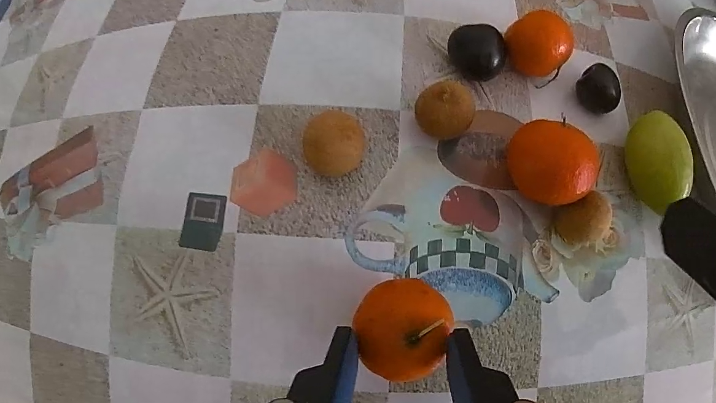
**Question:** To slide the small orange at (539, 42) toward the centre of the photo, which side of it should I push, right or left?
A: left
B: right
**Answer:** B

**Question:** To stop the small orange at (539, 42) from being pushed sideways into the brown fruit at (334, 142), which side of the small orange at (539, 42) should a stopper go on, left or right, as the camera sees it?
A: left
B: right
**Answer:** A

